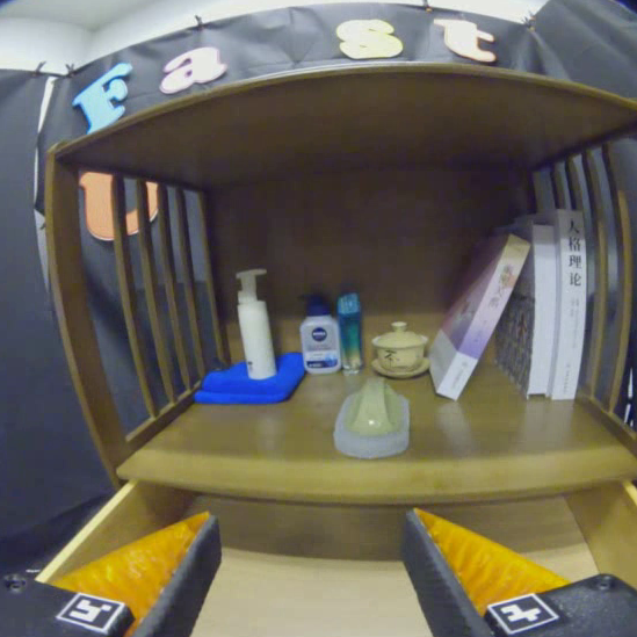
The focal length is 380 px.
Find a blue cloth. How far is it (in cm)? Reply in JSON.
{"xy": [229, 388], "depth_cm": 51.0}
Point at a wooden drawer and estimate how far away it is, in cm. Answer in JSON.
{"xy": [311, 635], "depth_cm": 24.4}
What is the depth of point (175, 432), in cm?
42.6
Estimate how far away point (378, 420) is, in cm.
34.0
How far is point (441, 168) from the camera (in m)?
0.472
